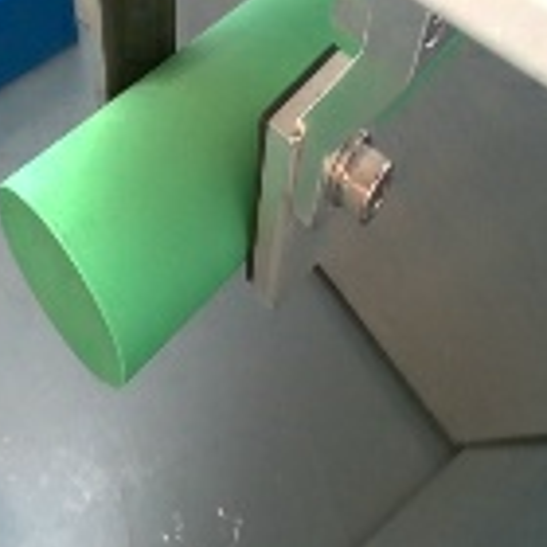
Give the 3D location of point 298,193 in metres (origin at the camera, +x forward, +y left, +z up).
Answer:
(0.112, -0.004, 0.011)

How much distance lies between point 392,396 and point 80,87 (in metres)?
0.254

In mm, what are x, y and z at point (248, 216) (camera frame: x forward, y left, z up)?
(129, 6, 9)

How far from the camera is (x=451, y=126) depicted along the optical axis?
1.036ft

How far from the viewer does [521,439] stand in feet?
0.978

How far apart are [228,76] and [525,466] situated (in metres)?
0.217

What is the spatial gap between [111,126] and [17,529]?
8.14 inches

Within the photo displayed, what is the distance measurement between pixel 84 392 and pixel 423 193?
18.9 centimetres

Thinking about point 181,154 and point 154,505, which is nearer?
point 181,154

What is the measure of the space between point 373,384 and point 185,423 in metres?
0.099

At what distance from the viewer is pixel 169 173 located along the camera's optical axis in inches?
4.59

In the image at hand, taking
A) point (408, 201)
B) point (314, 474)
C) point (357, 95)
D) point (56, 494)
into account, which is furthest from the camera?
point (408, 201)

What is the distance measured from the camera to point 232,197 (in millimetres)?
125

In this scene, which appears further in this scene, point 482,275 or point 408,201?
point 408,201

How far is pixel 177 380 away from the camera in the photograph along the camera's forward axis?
31.6cm

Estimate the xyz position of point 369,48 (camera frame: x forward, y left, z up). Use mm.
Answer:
(105, -15, 28)

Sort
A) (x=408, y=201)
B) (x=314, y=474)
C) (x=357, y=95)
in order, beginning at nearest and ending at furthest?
1. (x=357, y=95)
2. (x=314, y=474)
3. (x=408, y=201)

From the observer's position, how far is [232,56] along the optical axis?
0.134m

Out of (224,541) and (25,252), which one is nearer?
(25,252)

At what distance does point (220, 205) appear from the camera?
0.402 ft

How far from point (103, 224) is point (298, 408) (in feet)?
0.727

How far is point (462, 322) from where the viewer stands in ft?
1.016

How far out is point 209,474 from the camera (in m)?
0.295
